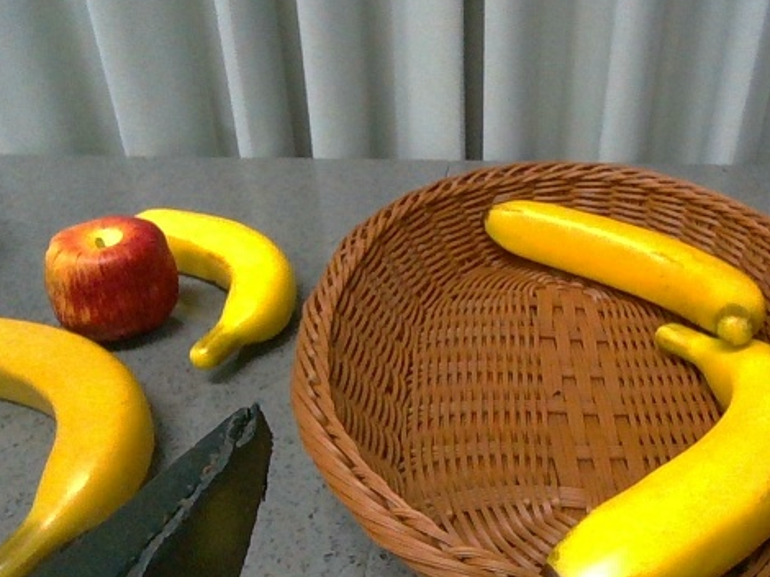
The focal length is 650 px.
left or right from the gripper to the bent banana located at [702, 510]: Right.
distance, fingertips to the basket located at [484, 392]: 9 inches.
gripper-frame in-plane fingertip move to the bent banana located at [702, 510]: 3 inches right, then 4 inches down.
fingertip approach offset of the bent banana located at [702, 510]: 3 inches.
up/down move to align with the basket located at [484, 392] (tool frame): 6 inches down.
